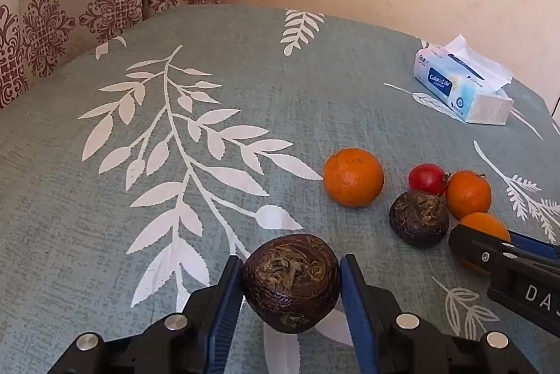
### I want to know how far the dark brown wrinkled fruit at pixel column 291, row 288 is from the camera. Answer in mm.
It's about 105 mm away.

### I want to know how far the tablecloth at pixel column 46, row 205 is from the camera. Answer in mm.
It's about 151 mm away.

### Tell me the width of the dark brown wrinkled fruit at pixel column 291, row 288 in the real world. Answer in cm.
It measures about 3.9 cm.

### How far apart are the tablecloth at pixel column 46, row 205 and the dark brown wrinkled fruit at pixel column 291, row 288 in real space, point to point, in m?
They're about 0.166 m apart.

